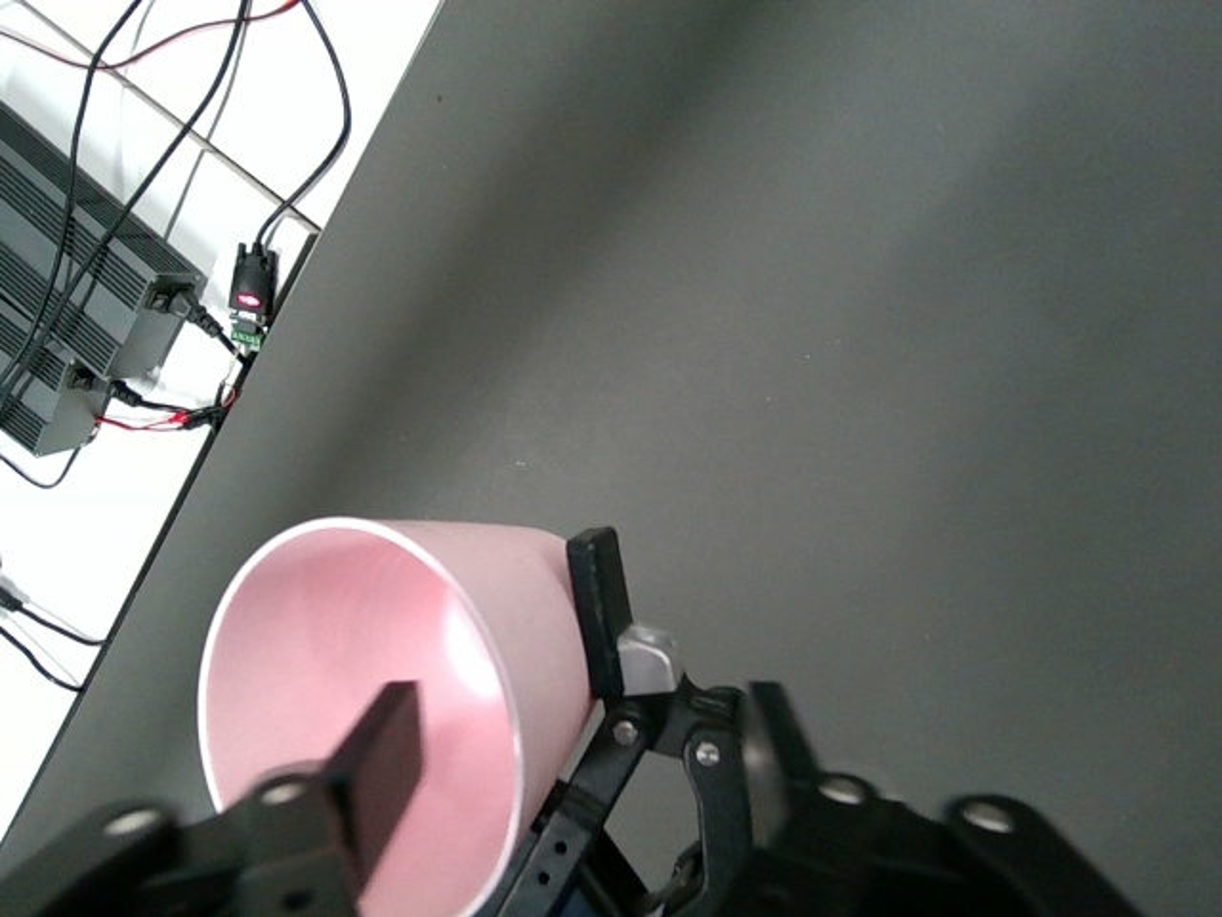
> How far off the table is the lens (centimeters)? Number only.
56.4
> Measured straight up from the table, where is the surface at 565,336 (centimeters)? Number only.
0.0
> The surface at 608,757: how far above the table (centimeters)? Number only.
40.6
